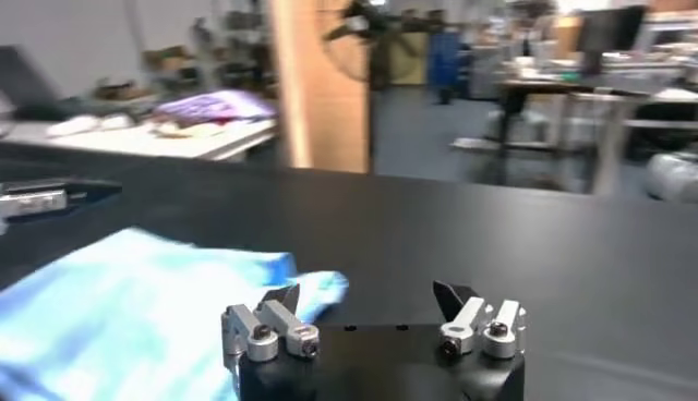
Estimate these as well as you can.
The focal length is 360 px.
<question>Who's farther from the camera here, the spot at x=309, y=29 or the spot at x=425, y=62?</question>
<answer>The spot at x=425, y=62.</answer>
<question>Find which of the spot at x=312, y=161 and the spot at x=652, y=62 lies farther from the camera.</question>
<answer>The spot at x=652, y=62.</answer>
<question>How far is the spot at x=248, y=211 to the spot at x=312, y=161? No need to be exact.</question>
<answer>Roughly 5 ft.</answer>
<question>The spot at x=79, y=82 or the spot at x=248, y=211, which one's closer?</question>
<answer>The spot at x=248, y=211.</answer>
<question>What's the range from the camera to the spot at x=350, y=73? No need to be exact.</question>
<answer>Roughly 5 ft.</answer>
